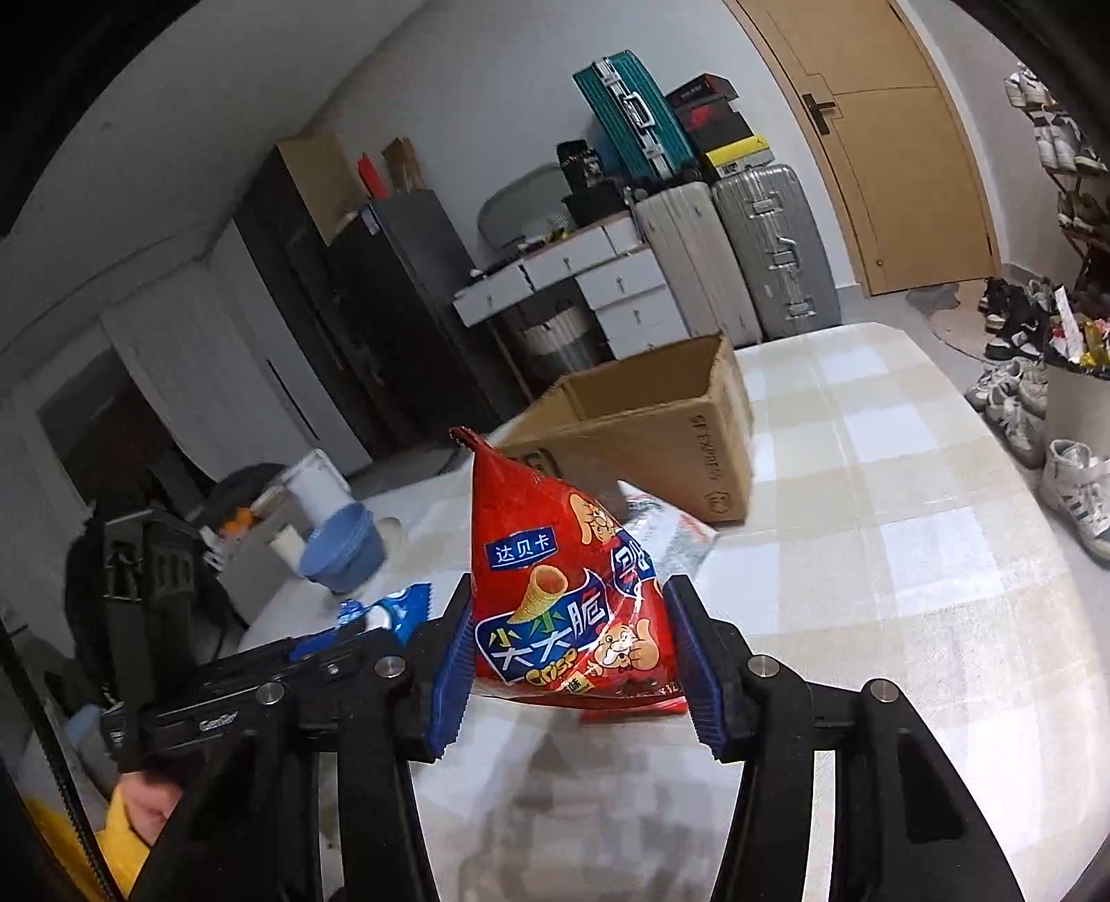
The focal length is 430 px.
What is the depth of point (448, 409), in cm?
241.3
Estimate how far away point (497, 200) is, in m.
1.933
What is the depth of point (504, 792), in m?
0.210
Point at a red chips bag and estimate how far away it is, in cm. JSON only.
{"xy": [572, 628], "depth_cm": 9.9}
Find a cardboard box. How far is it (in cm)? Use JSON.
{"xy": [660, 421], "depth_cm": 29.0}
